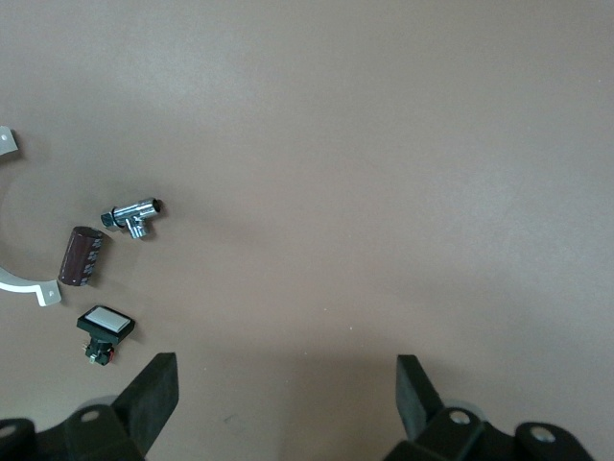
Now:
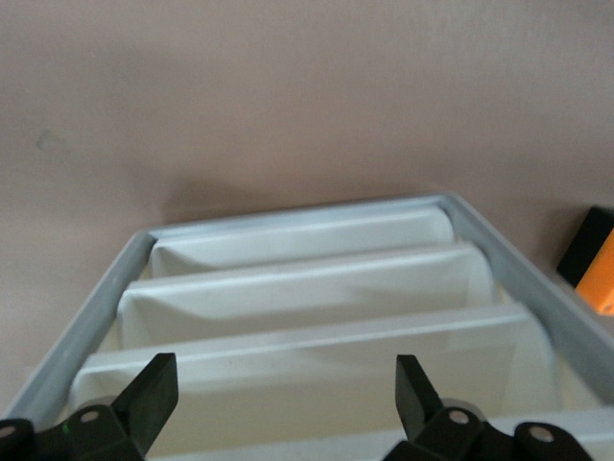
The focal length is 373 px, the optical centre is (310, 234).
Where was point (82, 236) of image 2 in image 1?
out of view
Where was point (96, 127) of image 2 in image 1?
[270, 420]
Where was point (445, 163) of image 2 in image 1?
out of view
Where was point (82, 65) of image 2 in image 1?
[278, 386]
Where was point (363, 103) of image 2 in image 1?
hidden
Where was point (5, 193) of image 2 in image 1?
[187, 445]
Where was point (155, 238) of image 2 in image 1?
out of view
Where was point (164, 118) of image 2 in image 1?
[318, 425]
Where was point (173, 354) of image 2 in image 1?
on the gripper
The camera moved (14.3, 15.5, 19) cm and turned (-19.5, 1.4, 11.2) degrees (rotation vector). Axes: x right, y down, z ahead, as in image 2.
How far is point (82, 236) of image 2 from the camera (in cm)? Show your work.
Same point in image 1: out of view, so can't triangulate
Depth ≈ 34.5 cm
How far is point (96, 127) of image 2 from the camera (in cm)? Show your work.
Same point in image 1: (270, 420)
Lens distortion: small
Without the rotation = (270, 420) rotated by (19.5, -1.4, -11.2) degrees = (287, 285)
Parallax in x = 287 - 96 = 191 px
Pixels from centre = 287 - 310 = -23 px
Depth = (focal length × move right - pixels from centre × move ahead) / parallax = (373 × 14.3 - (-23) × 19) / 191 = (5333.9 - (-437)) / 191 = 5770.9 / 191 = 30.2 cm
